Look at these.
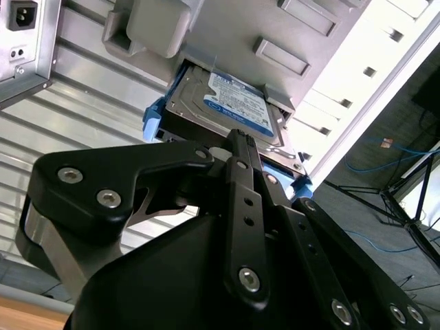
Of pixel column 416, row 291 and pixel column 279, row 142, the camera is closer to pixel column 279, row 142.
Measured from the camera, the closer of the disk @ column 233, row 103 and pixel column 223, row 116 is pixel column 223, row 116.
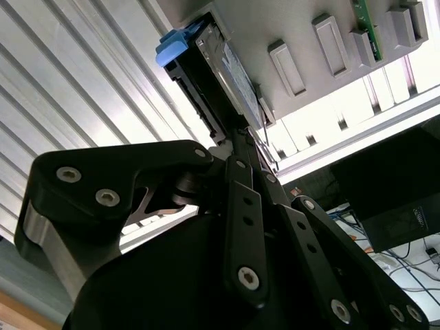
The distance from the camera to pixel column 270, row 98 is 11.7 inches.
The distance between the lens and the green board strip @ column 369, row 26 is 9.3 inches.
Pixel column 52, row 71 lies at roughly 11.8 inches from the camera.
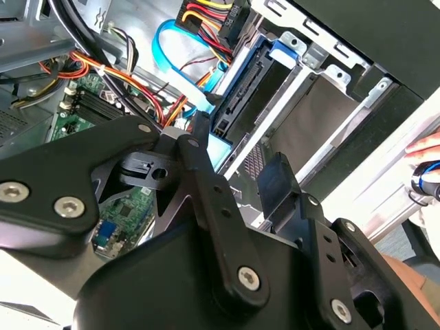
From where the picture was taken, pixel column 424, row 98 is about 6.1 inches away.
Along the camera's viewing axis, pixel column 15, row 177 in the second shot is 14.9 inches out.
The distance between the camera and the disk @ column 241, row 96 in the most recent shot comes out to 7.3 inches.
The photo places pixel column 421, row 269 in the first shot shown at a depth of 64.8 inches.
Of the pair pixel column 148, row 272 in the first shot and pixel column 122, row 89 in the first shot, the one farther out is pixel column 122, row 89 in the first shot.
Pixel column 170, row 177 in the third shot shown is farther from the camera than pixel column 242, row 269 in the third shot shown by 1.9 inches.
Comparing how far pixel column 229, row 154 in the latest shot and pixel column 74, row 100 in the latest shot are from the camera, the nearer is pixel column 229, row 154 in the latest shot.
